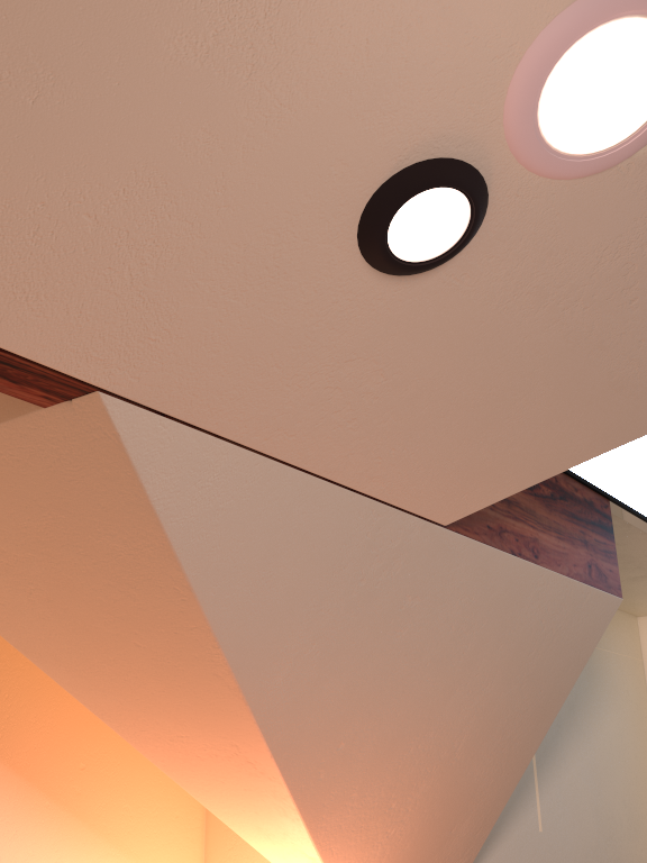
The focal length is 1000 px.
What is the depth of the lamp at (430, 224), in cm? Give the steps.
Endpoints: (361, 215), (485, 215)
Actual size ≈ 20.4 cm
Size in pixels = 485 − 361 = 124 px
Distance = focal length × actual size ÷ size in pixels = 1000 × 20.4 ÷ 124 = 164.5 cm
